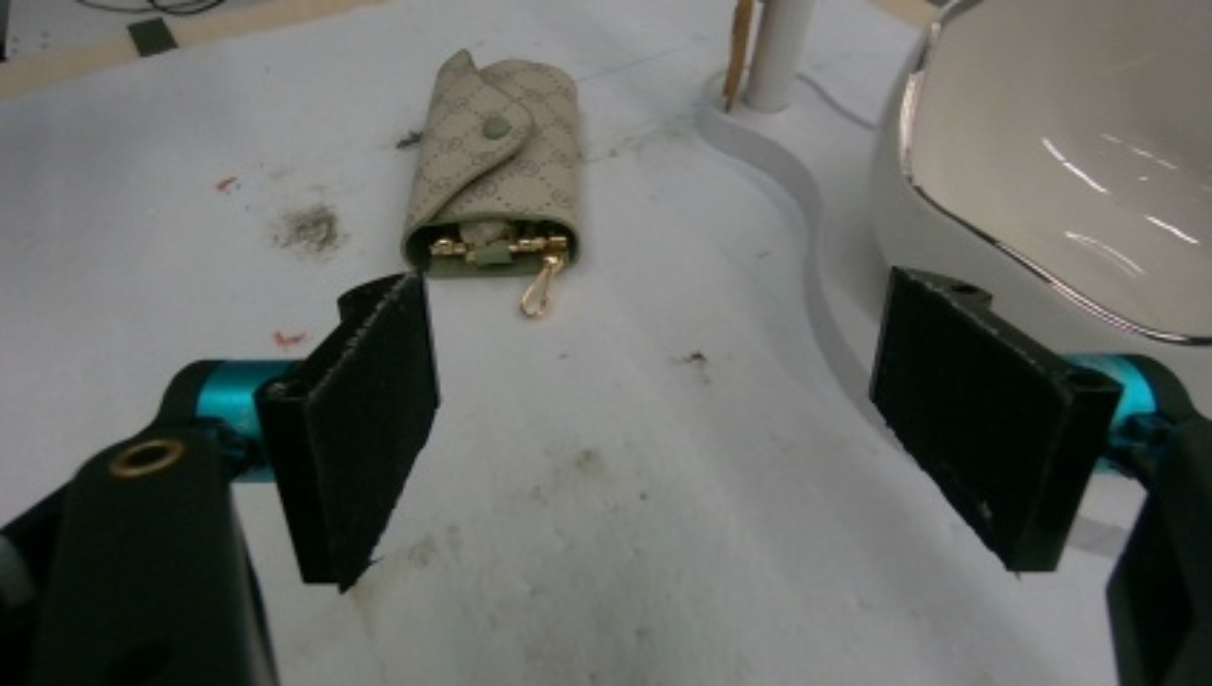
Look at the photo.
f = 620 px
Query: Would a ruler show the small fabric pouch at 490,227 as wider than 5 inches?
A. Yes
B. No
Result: B.
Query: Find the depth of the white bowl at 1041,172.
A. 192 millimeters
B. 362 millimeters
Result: A.
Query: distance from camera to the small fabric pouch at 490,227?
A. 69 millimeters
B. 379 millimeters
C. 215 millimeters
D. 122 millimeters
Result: C.
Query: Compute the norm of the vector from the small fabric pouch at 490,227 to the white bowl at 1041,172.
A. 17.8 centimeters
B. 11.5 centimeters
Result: A.
